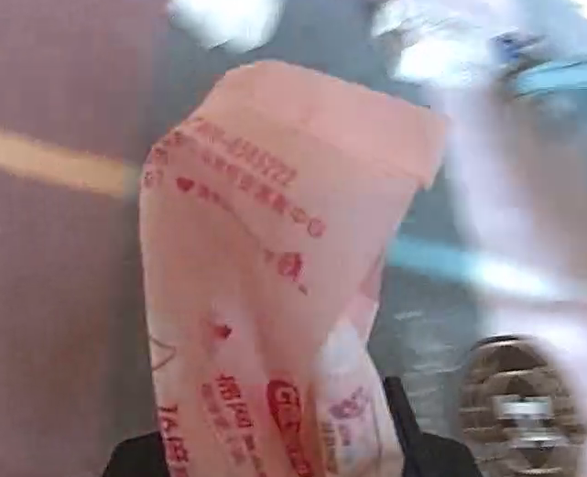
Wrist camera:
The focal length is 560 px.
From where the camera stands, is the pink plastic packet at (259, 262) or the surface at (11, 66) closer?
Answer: The pink plastic packet at (259, 262) is closer to the camera.
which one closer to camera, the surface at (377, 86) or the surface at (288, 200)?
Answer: Pretty sure it's the surface at (288, 200).
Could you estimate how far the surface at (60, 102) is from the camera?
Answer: The surface at (60, 102) sits about 0.205 metres away.
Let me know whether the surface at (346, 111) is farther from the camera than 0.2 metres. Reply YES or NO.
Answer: NO
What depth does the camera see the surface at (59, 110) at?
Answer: Approximately 0.203 metres.
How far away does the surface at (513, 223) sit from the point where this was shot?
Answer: That's 0.285 metres.
